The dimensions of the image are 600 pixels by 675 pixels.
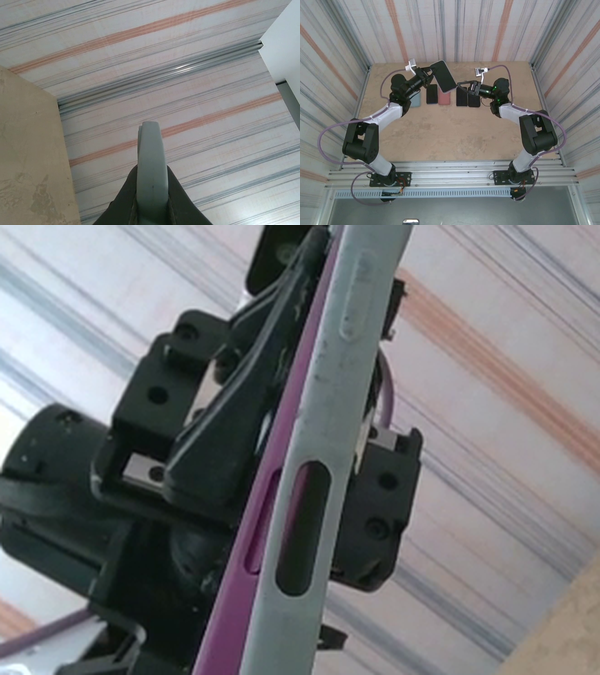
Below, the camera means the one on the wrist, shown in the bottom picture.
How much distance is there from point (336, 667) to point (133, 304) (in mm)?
431

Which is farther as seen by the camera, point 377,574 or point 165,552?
point 165,552

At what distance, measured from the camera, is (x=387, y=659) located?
2.493ft

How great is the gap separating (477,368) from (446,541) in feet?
0.59

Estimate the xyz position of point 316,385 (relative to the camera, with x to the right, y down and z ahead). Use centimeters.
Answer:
(0.3, -1.0, 11.5)

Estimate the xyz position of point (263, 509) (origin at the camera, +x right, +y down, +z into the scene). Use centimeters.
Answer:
(-0.5, 0.9, 11.1)

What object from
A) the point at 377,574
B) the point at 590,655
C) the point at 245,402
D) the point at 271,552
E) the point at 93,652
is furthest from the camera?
the point at 590,655

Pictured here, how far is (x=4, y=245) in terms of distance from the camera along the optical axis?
28.83 inches

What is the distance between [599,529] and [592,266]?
26.9 cm

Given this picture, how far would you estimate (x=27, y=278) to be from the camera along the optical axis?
73.5 cm

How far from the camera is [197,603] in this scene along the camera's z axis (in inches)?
11.94

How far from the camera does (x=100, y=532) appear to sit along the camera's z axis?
294 millimetres

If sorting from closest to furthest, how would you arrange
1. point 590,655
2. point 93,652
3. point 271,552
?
point 271,552
point 93,652
point 590,655

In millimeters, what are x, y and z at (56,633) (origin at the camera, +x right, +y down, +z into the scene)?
(-124, 95, 366)

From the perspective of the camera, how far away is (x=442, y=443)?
0.74m

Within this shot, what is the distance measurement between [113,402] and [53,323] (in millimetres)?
93

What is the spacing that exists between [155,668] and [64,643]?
0.236 ft

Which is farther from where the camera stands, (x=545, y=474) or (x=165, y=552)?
(x=545, y=474)

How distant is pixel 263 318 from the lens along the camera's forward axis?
0.705ft

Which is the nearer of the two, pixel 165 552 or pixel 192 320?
pixel 192 320

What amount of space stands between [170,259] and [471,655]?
517 millimetres

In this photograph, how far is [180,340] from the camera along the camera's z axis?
0.24 metres

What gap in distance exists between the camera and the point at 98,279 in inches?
28.88
